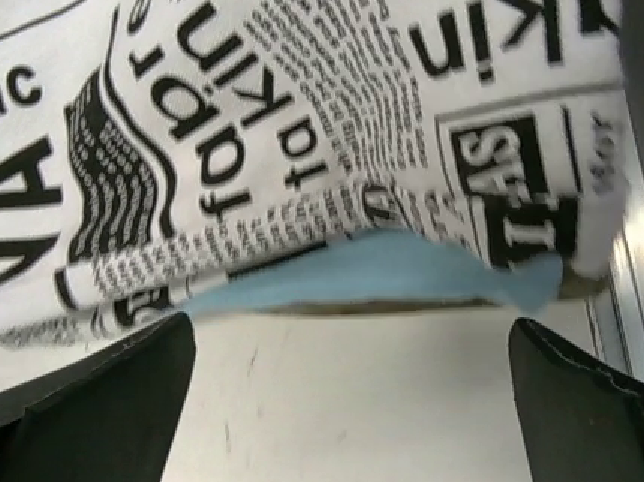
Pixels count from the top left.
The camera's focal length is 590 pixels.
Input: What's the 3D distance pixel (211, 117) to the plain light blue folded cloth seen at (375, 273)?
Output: 6.9 cm
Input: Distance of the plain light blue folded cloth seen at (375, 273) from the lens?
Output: 18.0 cm
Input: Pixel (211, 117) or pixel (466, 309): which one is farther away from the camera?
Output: pixel (466, 309)
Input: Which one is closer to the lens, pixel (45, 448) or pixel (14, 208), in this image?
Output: pixel (45, 448)
